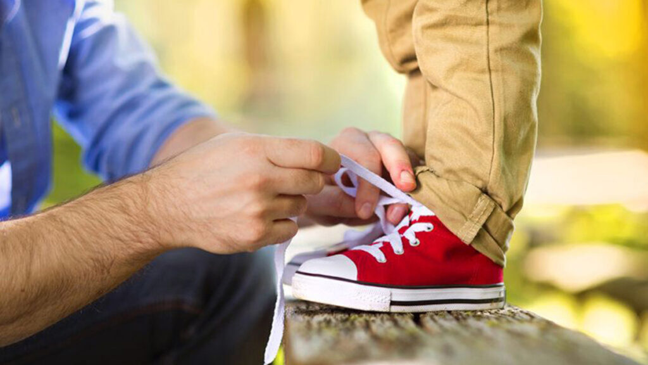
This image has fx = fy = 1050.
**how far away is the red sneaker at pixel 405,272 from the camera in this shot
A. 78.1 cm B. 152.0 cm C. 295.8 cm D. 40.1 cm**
A

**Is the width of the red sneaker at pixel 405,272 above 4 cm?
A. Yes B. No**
A

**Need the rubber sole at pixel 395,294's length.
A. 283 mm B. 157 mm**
B

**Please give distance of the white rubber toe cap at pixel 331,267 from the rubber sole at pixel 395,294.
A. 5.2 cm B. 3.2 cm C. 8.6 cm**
A

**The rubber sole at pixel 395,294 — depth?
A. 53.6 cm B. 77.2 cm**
B

